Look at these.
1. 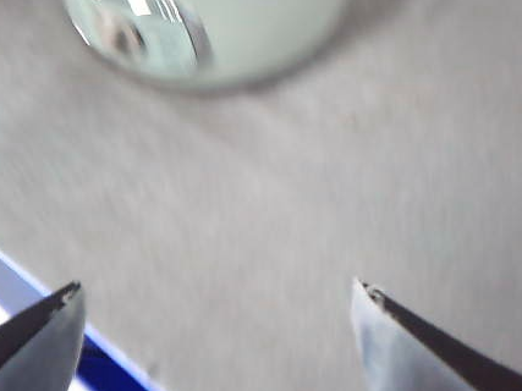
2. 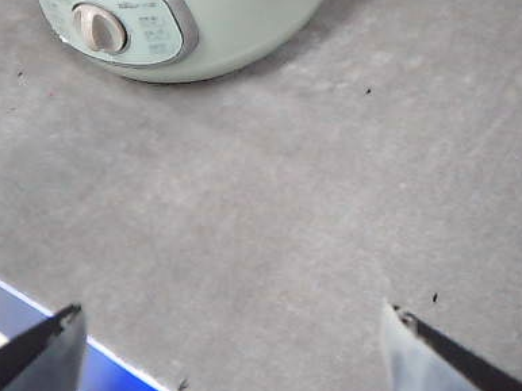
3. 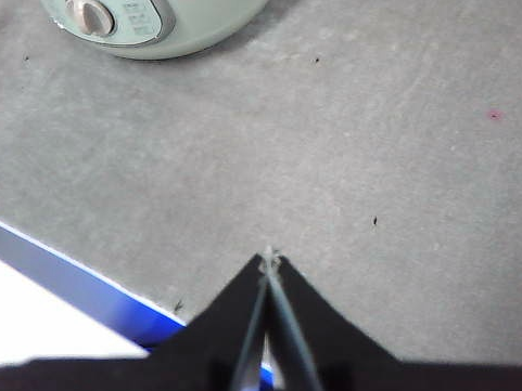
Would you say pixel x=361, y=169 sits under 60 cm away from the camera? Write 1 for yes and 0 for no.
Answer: 1
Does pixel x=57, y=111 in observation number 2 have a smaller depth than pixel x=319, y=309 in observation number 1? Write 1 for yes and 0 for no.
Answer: 0
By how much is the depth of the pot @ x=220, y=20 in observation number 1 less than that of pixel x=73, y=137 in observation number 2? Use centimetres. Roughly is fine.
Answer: 11 cm.
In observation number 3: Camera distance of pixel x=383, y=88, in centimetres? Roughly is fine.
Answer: About 41 cm.
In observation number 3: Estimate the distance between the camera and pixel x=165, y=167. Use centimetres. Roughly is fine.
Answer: About 42 cm.
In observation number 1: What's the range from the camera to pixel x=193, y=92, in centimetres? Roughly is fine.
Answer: About 46 cm.
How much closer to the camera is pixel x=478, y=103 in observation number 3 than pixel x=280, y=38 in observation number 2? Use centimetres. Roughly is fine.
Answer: 6 cm.
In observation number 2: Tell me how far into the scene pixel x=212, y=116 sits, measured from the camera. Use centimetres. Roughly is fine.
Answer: About 46 cm.
